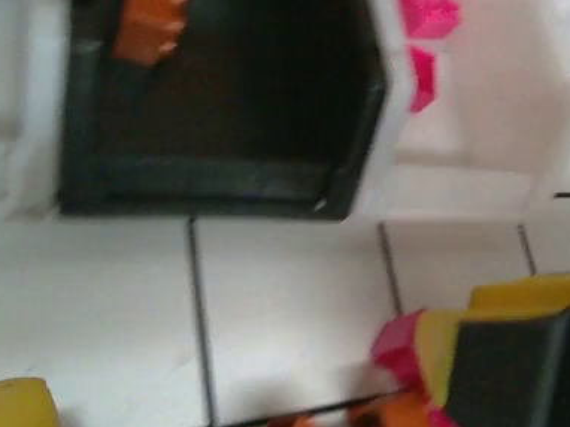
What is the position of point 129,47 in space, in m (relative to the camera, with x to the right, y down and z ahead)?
(-0.070, -0.075, 0.270)

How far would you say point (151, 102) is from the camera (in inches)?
10.87

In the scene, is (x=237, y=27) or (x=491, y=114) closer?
(x=237, y=27)

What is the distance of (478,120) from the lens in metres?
0.346

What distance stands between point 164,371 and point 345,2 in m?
0.173

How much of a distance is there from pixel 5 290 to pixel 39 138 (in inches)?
2.59

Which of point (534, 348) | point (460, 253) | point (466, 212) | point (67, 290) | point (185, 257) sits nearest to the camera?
point (534, 348)

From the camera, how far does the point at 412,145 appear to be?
1.088 feet

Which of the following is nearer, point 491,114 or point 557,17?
point 557,17

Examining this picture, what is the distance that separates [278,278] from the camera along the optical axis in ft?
0.899

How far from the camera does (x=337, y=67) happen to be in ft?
0.856

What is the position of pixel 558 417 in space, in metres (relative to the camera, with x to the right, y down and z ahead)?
(0.089, 0.066, 0.186)

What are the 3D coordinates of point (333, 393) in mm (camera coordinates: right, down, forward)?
(22, 80, 265)

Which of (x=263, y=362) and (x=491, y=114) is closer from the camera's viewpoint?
(x=263, y=362)

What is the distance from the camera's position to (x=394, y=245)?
30.5 centimetres

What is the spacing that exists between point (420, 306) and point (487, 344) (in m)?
0.103

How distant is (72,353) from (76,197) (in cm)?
6.1

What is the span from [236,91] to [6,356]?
0.155 m

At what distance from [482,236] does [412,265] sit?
0.180 ft

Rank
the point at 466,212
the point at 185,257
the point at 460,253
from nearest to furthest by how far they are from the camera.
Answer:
the point at 185,257 < the point at 466,212 < the point at 460,253

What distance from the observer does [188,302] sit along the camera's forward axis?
255mm

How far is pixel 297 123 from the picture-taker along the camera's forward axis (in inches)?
11.73

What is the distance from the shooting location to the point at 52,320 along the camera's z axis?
23.3 centimetres
